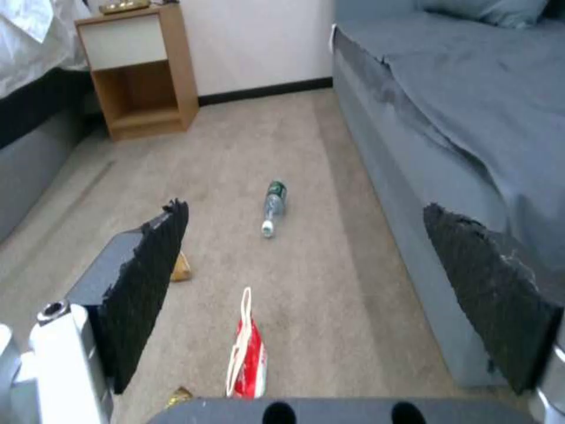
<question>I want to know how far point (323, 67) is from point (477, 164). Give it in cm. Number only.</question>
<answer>147.1</answer>
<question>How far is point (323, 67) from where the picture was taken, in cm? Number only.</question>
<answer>171.4</answer>
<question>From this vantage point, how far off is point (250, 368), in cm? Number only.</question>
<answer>53.4</answer>
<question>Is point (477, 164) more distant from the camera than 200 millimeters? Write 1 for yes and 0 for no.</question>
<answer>1</answer>
